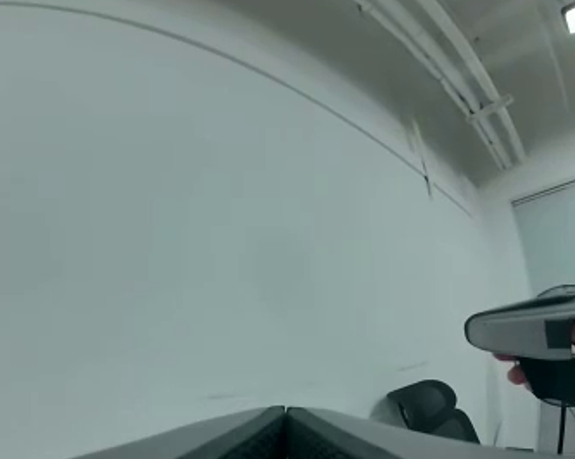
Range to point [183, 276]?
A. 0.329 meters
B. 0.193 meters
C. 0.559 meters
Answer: C
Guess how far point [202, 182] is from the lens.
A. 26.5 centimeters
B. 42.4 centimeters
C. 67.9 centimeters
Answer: C
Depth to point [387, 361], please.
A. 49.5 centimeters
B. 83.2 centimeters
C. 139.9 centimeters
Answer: B
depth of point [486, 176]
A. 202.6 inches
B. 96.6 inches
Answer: B
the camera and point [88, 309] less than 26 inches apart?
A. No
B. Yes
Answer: B
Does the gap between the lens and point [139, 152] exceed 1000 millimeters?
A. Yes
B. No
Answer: B
